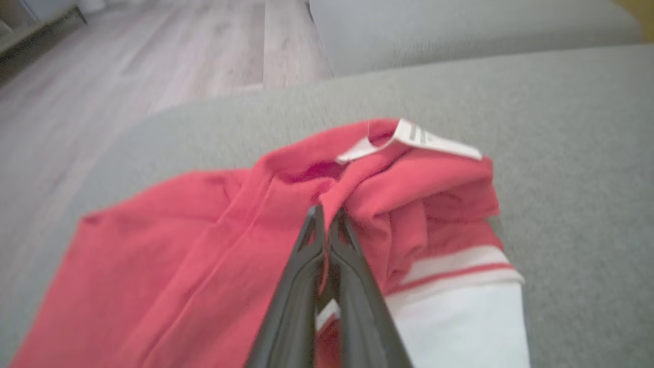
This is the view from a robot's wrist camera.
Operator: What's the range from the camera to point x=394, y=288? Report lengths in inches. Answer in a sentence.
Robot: Seen from the camera, point x=394, y=288 lies at a depth of 4.2 inches.
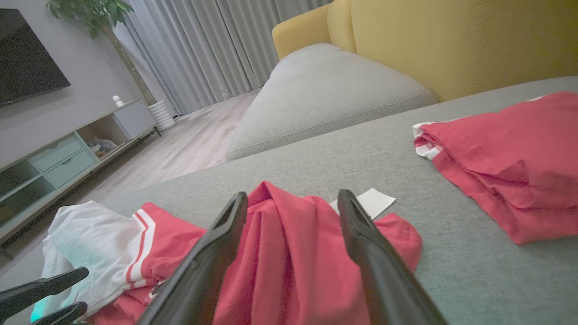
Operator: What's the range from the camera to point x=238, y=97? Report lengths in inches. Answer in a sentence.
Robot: Seen from the camera, point x=238, y=97 lies at a depth of 131.7 inches.
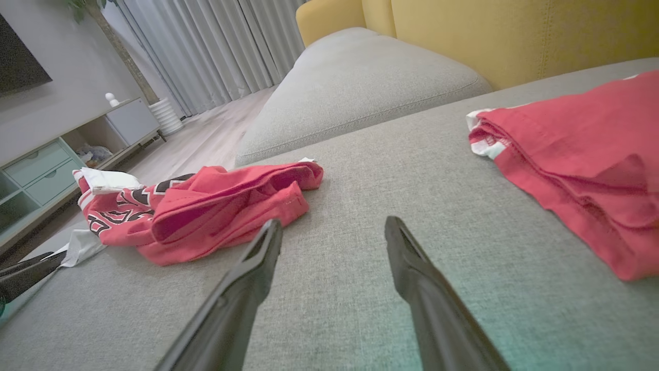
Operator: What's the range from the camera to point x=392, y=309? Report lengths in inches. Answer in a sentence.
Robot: Seen from the camera, point x=392, y=309 lies at a depth of 4.9 inches.
